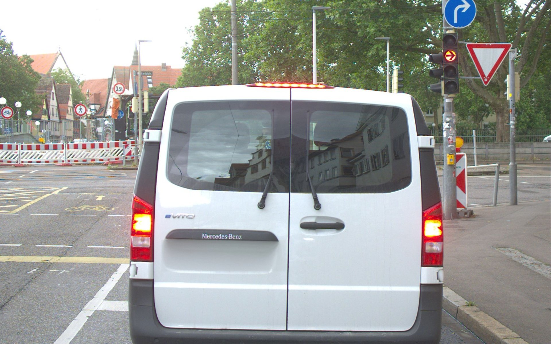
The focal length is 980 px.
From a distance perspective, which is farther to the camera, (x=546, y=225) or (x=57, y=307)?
(x=546, y=225)

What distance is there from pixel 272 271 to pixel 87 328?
125 inches

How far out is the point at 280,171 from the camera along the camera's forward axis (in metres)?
5.44

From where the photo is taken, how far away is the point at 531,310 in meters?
8.66

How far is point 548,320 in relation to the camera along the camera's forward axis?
819 cm

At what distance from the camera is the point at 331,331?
17.9ft

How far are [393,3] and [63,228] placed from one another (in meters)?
28.8

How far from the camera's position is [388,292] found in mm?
5459

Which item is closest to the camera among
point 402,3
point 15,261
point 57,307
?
point 57,307

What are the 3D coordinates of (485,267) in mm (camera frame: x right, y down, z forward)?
(2461, 1143, 11429)

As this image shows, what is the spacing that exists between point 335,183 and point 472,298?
13.8ft

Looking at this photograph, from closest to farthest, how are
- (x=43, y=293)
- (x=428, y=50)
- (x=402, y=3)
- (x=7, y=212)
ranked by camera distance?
(x=43, y=293)
(x=7, y=212)
(x=402, y=3)
(x=428, y=50)

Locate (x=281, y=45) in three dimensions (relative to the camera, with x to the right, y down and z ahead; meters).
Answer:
(0.37, -5.91, 47.34)

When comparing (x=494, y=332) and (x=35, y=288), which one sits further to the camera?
(x=35, y=288)

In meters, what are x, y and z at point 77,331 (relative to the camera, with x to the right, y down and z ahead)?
(-1.58, 1.30, 7.92)

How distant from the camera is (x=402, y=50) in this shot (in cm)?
4887

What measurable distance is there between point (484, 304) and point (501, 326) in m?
1.02

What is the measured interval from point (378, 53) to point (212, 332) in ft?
147

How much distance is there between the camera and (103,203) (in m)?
20.8

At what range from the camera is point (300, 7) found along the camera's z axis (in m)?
45.0

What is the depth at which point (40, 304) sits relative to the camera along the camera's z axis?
9146 millimetres

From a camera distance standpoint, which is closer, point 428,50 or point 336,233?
point 336,233

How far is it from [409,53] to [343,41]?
5529mm
